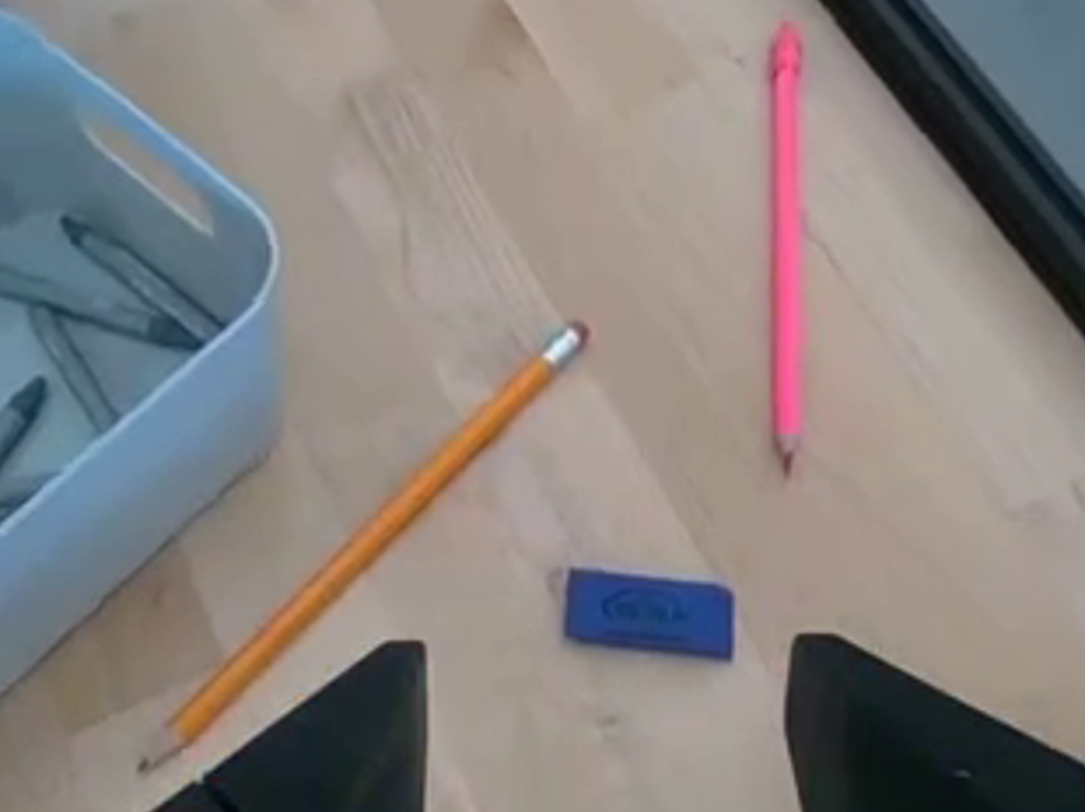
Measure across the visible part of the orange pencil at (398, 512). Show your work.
Actual span ≈ 18.9 cm
Opposite edges: (142, 769), (585, 326)
Apparent span = √((585 − 142)² + (769 − 326)²) = 626 px
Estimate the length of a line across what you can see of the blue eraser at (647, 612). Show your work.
Actual span ≈ 4.8 cm
Opposite edges: (568, 603), (732, 622)
Apparent span = √((732 − 568)² + (622 − 603)²) = 165 px
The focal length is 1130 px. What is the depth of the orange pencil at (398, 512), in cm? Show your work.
Depth = focal length × actual span / apparent span = 1130 × 18.9 / 626 = 34.1 cm
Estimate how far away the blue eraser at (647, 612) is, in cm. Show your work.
Depth = focal length × actual span / apparent span = 1130 × 4.8 / 165 = 32.9 cm
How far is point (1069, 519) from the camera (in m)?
0.351
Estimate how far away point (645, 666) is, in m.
0.327
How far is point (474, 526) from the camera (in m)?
0.343
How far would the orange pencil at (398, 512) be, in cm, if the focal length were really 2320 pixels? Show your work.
Depth = focal length × actual span / apparent span = 2320 × 18.9 / 626 = 70.0 cm
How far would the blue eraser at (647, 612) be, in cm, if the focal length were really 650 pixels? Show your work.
Depth = focal length × actual span / apparent span = 650 × 4.8 / 165 = 18.9 cm
